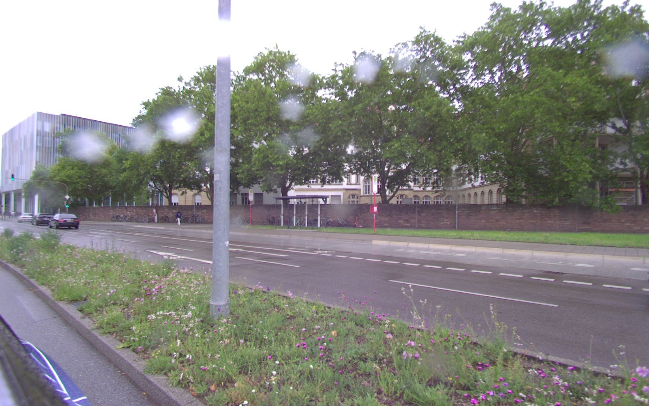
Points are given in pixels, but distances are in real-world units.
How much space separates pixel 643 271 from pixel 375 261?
23.8ft

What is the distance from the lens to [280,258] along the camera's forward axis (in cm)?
1136

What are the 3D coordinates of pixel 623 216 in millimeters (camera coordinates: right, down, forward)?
(25288, 1143, 28090)

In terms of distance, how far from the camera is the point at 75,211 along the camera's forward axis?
192ft

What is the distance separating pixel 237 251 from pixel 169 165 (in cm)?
2699

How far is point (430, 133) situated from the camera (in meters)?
28.6

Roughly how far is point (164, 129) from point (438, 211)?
28.6 m

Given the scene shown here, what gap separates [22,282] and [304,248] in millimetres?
10395

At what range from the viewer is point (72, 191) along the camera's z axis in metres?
53.7

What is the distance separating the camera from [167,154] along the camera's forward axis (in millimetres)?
35651

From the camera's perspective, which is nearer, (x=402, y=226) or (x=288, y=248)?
(x=288, y=248)

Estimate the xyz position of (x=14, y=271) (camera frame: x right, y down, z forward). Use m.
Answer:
(-6.86, 1.51, 7.57)

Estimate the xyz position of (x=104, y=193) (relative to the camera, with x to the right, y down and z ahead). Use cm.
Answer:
(-4057, -159, 6378)

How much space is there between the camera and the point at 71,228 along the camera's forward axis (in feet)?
107

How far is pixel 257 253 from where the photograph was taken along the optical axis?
1343 centimetres

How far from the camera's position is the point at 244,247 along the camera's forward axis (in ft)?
53.1

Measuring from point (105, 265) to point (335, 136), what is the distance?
20.9 m

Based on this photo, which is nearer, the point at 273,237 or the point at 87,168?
the point at 273,237

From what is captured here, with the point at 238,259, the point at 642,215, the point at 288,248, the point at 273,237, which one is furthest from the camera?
the point at 642,215

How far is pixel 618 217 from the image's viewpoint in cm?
2820

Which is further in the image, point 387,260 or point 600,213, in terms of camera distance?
point 600,213

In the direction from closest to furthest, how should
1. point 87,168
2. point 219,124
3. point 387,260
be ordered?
point 219,124 < point 387,260 < point 87,168

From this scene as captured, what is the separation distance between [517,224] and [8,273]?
32784mm
